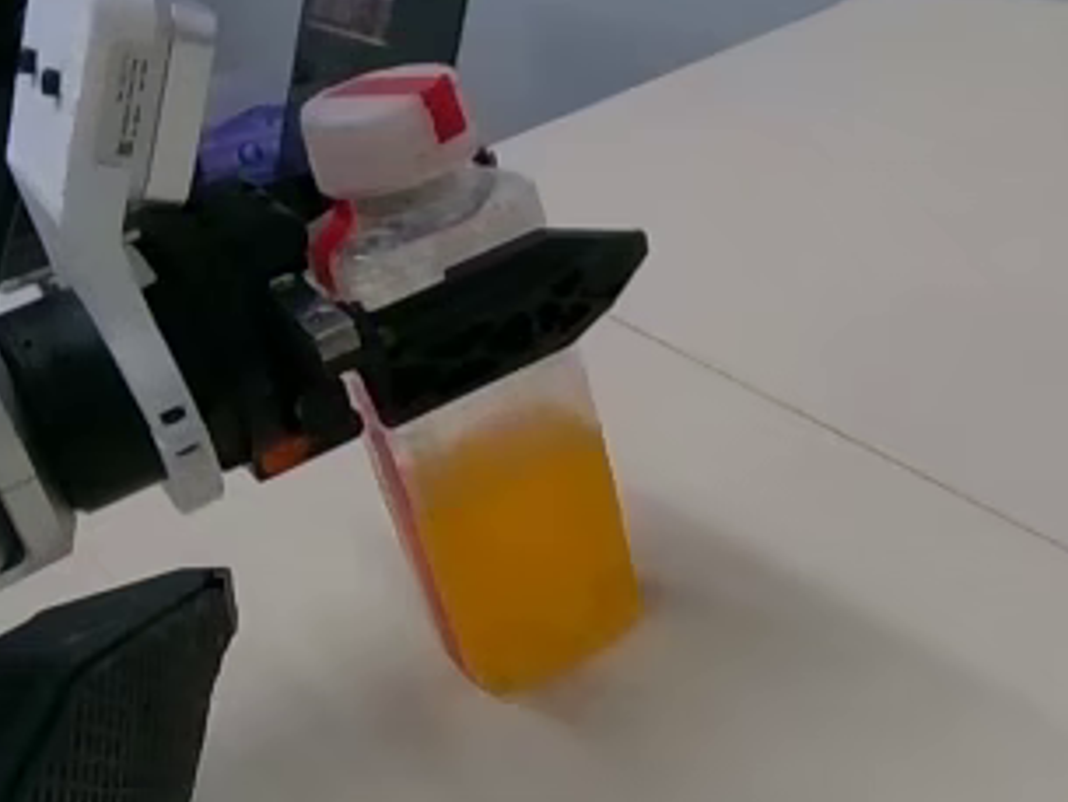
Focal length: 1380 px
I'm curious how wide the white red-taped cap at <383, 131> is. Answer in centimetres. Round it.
~3 centimetres
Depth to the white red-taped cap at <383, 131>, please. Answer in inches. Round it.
~11 inches
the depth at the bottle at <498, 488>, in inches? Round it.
~14 inches
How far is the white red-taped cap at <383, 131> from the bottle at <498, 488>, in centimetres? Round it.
~10 centimetres
